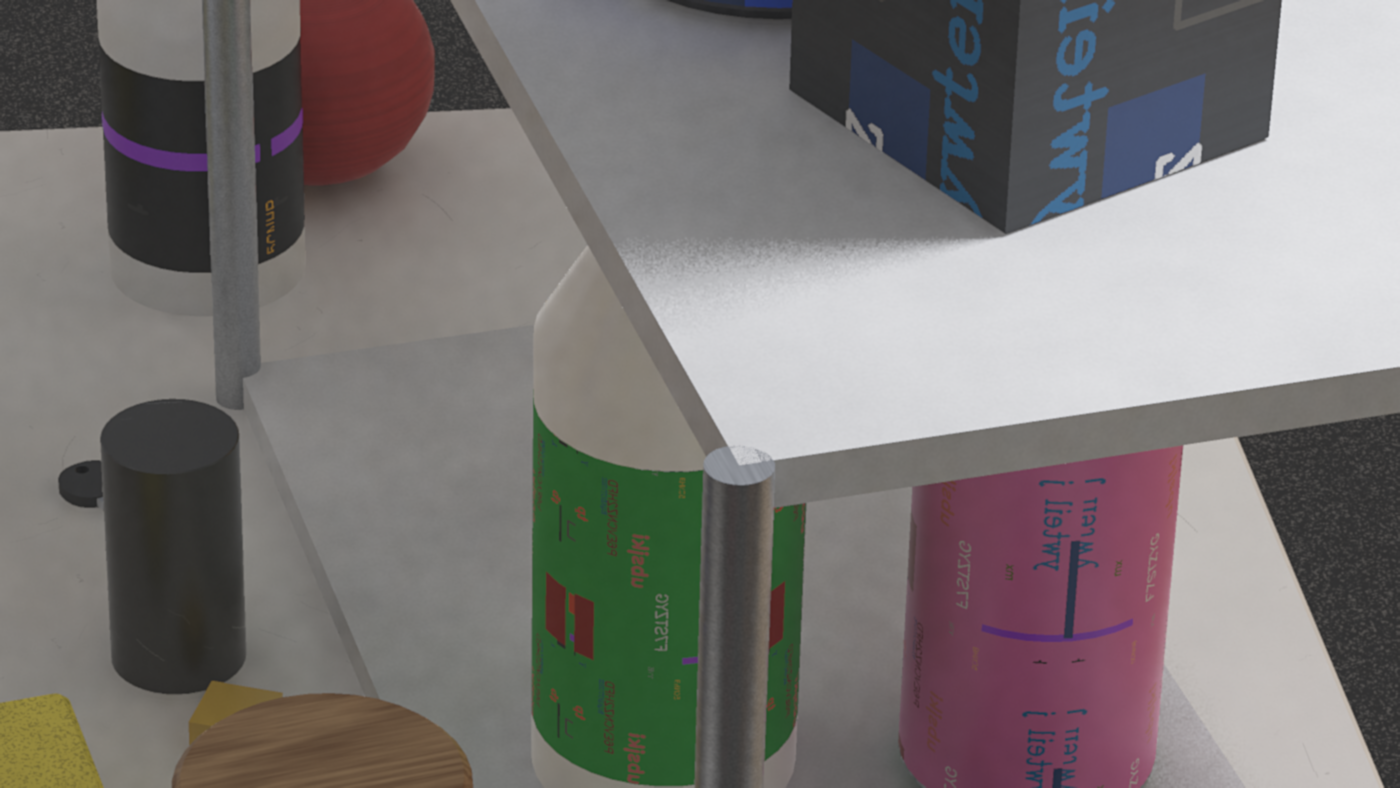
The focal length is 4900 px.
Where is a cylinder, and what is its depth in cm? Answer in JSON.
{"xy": [174, 545], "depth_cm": 127.0}
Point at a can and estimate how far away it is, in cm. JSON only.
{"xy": [1039, 624], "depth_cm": 120.0}
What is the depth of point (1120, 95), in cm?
98.4
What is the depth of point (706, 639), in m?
0.926
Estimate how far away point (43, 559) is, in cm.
134.8
